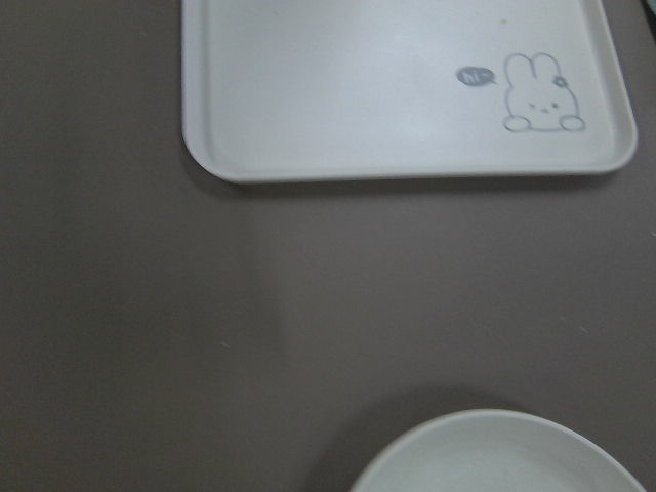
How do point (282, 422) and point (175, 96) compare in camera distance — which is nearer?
point (282, 422)

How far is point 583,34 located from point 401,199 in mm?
201

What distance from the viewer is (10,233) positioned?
0.944ft

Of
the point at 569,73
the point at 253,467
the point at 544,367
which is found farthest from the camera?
the point at 569,73

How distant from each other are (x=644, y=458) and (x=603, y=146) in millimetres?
204

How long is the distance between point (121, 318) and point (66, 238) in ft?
0.201

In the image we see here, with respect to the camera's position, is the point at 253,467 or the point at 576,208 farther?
the point at 576,208

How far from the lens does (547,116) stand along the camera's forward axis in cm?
33.8

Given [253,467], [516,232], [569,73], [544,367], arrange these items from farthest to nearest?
[569,73] → [516,232] → [544,367] → [253,467]

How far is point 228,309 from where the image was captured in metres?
0.286

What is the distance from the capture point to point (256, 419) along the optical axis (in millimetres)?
271

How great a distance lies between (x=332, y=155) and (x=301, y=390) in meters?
0.150

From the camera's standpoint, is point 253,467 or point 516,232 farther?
point 516,232

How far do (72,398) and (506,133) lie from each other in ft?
1.051

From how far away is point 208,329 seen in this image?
282 millimetres

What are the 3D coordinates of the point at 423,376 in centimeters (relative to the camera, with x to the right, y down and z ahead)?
(5.7, 7.7, 28.5)

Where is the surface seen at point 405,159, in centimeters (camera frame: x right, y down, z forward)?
(5.2, -6.0, 32.0)

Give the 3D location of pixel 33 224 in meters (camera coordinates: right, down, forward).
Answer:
(-0.180, -0.015, 0.290)

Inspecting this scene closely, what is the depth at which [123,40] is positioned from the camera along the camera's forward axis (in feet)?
1.076

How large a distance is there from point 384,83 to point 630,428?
0.271m

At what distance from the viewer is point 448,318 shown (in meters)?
0.296

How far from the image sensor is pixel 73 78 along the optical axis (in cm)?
31.8

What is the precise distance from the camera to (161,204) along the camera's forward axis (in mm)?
300
